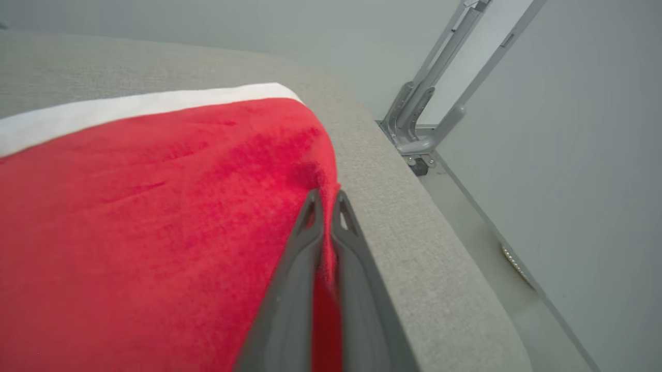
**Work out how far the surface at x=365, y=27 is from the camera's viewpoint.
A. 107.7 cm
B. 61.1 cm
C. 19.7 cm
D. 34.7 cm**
B.

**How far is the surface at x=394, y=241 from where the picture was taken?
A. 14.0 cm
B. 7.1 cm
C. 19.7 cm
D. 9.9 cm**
C.

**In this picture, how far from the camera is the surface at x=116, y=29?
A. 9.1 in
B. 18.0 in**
B.

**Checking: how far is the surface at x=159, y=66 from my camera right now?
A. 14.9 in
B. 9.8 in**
B.

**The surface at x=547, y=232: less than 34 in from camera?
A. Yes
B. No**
A.

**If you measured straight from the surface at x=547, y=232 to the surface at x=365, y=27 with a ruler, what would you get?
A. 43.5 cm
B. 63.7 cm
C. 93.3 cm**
B.

